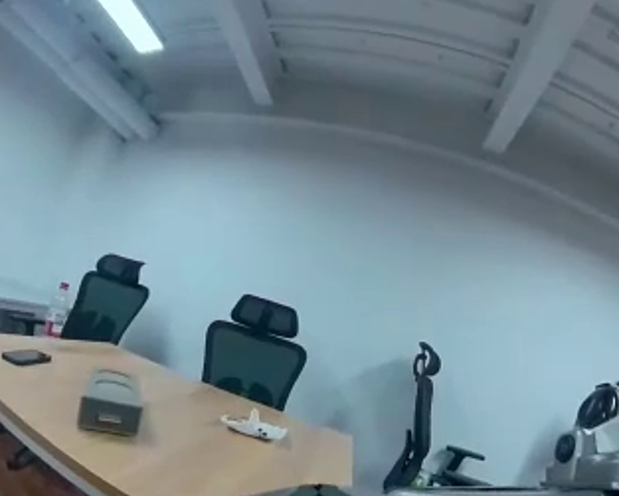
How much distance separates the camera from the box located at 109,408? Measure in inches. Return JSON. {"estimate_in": 17}
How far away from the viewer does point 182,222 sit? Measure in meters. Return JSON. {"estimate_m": 2.33}
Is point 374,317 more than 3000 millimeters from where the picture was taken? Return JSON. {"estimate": false}
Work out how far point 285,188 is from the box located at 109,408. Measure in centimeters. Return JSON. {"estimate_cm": 199}
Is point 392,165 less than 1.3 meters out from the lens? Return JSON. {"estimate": false}
